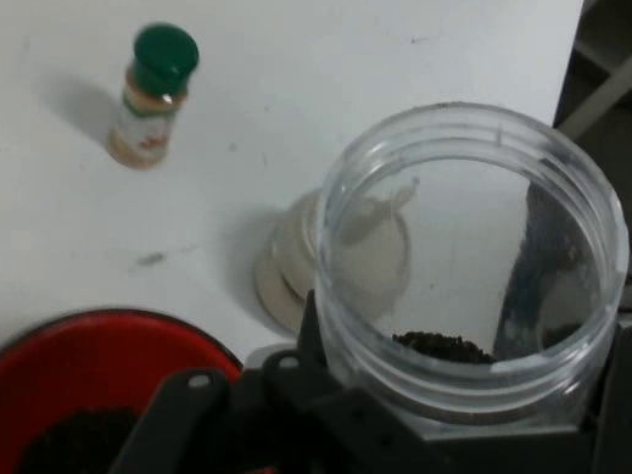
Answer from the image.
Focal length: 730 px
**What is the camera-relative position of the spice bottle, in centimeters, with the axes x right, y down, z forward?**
-8.8, -8.7, 40.1

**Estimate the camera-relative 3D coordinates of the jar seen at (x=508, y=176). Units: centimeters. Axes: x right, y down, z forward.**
4.7, -1.4, 18.6

